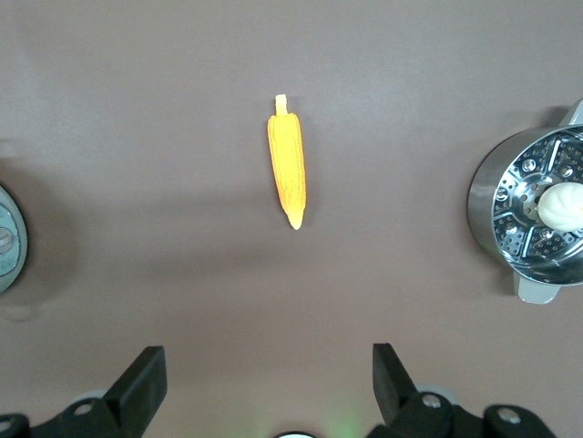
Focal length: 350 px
Is the corn at <284, 132> beyond where the jaws end up after a 90 centimeters advance along their pointing direction?

nope

How do I reposition the tool tip sideways and up or down so it's aimed at the corn at <284, 132>? In cm, please. Roughly is fine. Tell me briefly.

0 centimeters right and 15 centimeters up should do it.

